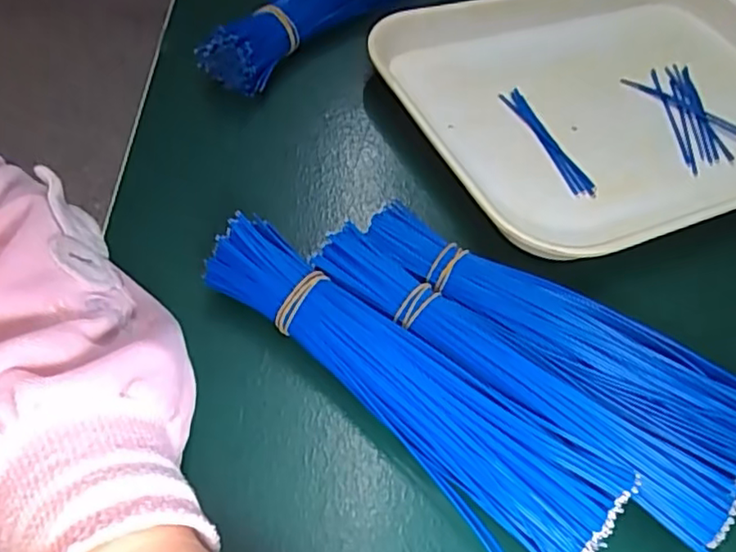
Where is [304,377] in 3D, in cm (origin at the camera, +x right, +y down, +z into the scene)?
(-2.8, 4.6, 28.9)

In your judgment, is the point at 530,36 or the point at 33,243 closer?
the point at 33,243

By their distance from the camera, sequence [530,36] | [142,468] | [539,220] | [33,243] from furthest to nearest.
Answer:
[530,36] → [539,220] → [33,243] → [142,468]

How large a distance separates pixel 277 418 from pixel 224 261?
0.075 m

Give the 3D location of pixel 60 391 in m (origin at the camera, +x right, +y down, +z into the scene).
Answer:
(-0.094, 0.036, 0.197)

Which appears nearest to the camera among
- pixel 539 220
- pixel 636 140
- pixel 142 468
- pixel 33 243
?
pixel 142 468

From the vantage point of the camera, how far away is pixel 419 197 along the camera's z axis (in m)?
0.366

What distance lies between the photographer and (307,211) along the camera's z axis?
0.354 m

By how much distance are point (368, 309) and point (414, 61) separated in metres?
0.231

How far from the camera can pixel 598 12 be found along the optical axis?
0.479 meters

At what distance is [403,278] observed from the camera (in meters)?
0.299

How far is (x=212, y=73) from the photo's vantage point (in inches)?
16.49

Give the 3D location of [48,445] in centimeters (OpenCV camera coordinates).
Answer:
(-9.4, 5.0, 19.0)

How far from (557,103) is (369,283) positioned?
0.216 meters

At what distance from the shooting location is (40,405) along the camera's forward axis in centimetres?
19.5

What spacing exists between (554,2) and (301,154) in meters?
0.231

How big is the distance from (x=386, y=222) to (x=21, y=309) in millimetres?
167

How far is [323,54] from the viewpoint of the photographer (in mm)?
431

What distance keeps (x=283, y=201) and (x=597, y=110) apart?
0.214 metres

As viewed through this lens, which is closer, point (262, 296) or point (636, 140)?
point (262, 296)

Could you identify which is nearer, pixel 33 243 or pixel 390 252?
pixel 33 243

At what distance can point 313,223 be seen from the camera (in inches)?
13.72

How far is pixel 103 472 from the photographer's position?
7.16 inches
